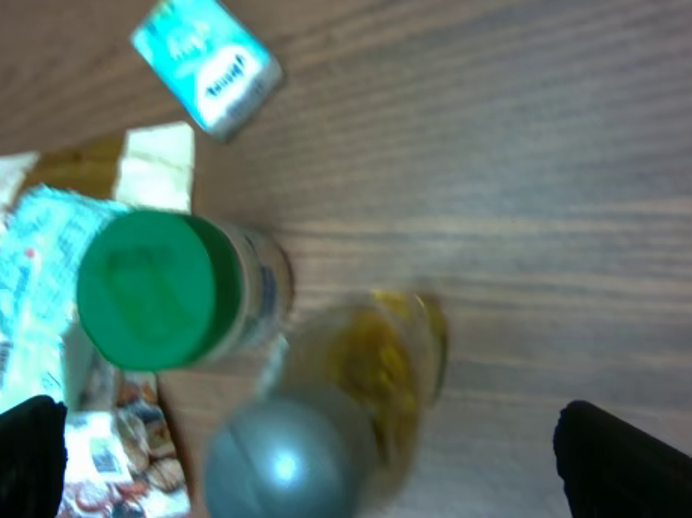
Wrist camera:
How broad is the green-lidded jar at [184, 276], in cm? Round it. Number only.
6

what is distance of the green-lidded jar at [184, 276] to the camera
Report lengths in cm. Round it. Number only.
19

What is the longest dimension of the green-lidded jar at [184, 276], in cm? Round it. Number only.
10

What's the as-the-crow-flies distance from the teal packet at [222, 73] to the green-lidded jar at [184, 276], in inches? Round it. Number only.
5

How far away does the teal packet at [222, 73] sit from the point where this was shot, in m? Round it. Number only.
0.25

